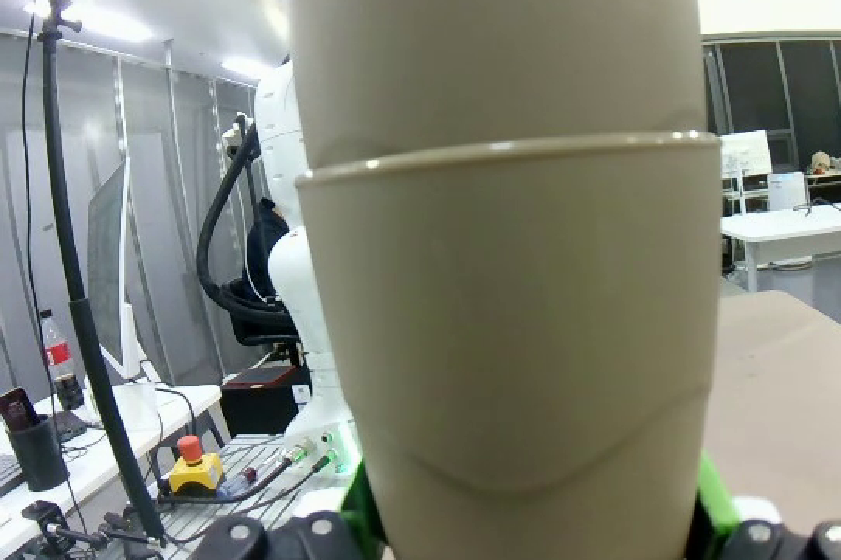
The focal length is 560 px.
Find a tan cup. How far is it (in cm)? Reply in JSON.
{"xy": [519, 290], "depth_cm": 6.5}
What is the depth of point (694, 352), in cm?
7.8
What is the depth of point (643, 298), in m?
0.069
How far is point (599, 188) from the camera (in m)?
0.063
